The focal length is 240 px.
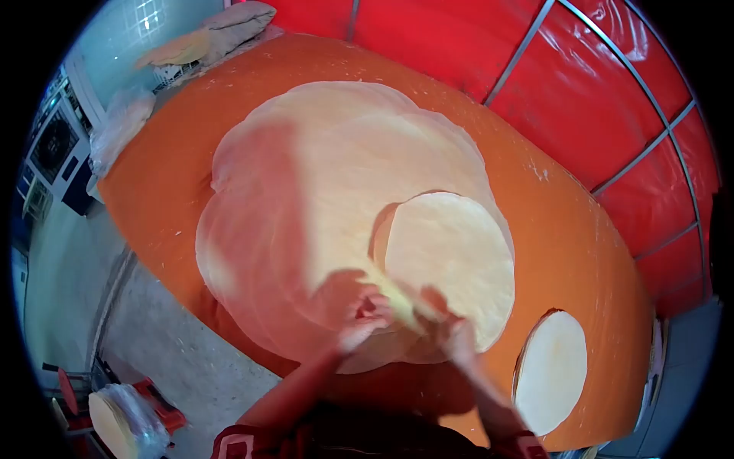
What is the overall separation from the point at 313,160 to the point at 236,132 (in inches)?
10.36

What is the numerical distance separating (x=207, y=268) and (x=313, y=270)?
230 mm

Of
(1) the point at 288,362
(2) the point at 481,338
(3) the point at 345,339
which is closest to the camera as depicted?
(3) the point at 345,339

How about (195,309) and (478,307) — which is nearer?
(195,309)

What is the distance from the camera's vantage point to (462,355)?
0.329 meters

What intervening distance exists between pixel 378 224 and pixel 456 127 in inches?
19.92

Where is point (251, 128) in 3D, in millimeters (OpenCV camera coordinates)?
(-335, -333, 535)

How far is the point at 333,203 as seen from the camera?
1.670 feet

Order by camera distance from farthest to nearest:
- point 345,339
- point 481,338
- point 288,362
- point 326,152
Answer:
point 326,152 > point 481,338 > point 288,362 > point 345,339

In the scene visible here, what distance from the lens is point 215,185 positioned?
46.2 cm

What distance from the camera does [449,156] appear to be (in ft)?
2.089

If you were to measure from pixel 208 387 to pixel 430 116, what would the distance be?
1854 mm

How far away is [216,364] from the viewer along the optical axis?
1033 millimetres

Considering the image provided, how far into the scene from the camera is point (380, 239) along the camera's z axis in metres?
0.474

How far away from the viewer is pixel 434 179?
1.966 ft

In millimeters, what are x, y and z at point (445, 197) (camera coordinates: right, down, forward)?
(180, -121, 538)

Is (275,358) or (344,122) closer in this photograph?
(275,358)

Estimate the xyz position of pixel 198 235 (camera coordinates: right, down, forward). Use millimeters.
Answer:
(-373, -26, 408)

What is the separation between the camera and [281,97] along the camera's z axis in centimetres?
60.7

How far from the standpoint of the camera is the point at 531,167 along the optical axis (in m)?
0.752

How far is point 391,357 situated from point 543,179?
911 millimetres

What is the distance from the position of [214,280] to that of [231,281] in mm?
41
